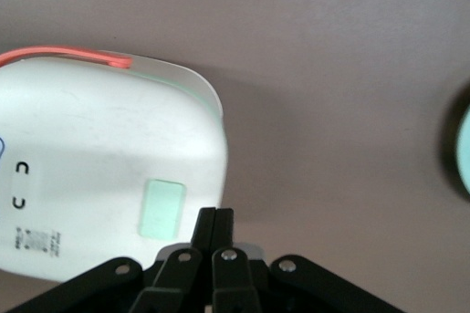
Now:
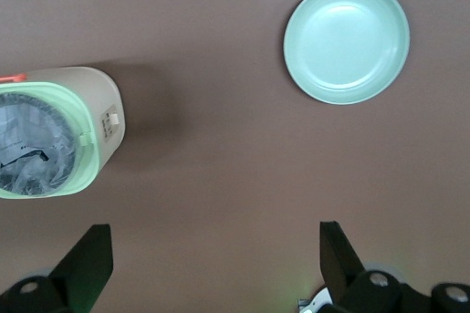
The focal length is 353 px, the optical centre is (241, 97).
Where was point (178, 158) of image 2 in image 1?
[258, 228]
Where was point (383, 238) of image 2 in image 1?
out of view
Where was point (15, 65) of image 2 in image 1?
[71, 32]
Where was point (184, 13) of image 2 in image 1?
[345, 36]
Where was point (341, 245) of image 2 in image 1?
on the gripper
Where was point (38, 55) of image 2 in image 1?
[114, 28]
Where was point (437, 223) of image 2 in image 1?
out of view
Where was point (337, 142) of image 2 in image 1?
[468, 259]
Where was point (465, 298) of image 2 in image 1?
on the gripper
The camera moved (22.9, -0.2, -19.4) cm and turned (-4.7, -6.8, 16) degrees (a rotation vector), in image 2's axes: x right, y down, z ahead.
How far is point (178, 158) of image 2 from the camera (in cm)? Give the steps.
Same point in image 1: (258, 228)
Lens distortion: small
Corrected for the turn = (258, 228) rotated by (4.7, 6.8, -16) degrees = (330, 183)
Parallax in x = 330 - 178 = 152 px
Pixels from centre = 330 - 241 = 89 px
Depth = (focal length * move right - pixels from centre * move ahead) / parallax = (353 * 22.9 - 89 * (-19.4)) / 152 = (8083.7 - (-1726.6)) / 152 = 9810.3 / 152 = 64.5 cm
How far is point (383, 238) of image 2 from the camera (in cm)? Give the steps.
Same point in image 1: out of view, so can't triangulate
Depth by eye: about 68.3 cm
